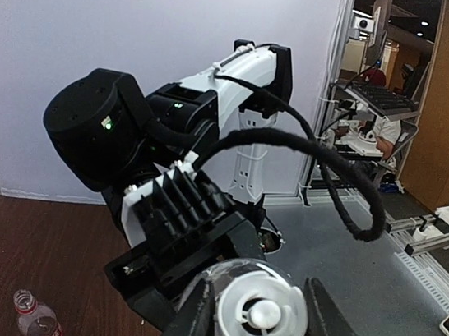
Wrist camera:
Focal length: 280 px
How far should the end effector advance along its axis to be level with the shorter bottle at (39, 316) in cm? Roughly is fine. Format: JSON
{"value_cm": 6}
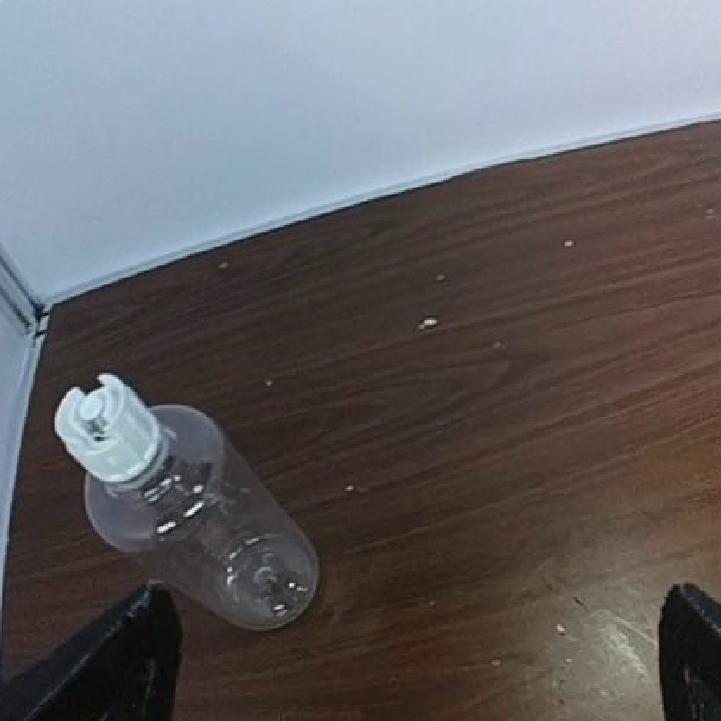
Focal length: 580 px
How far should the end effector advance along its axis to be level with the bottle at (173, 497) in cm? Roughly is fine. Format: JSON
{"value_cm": 9}
